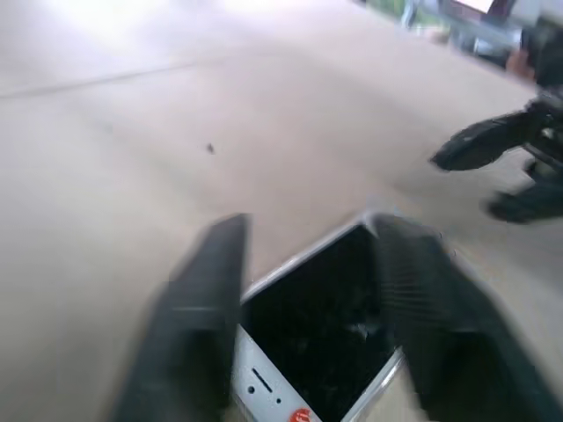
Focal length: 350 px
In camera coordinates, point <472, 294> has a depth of 67 mm.
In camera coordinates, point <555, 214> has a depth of 178 mm.
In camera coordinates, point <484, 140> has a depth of 208 mm.
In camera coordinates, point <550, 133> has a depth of 209 mm.
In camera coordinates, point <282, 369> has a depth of 120 mm.
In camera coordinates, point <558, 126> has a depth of 208 mm.
